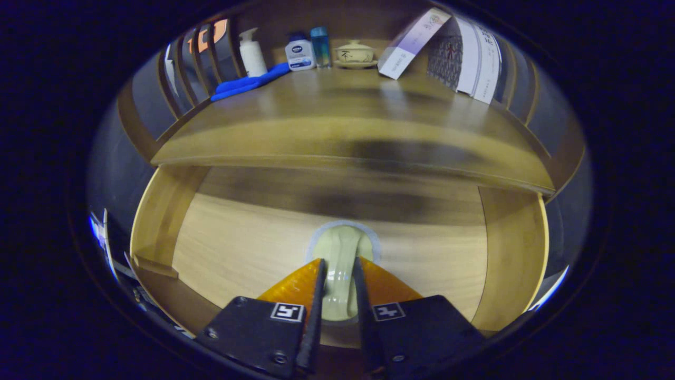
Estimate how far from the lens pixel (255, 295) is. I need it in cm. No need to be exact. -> ~15 cm
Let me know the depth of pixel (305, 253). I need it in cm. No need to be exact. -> ~18 cm
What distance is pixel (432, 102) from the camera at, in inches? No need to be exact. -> ~5 in
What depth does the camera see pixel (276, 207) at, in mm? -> ~212 mm
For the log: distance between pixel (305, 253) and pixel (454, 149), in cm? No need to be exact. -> ~18 cm
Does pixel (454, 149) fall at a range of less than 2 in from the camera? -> No
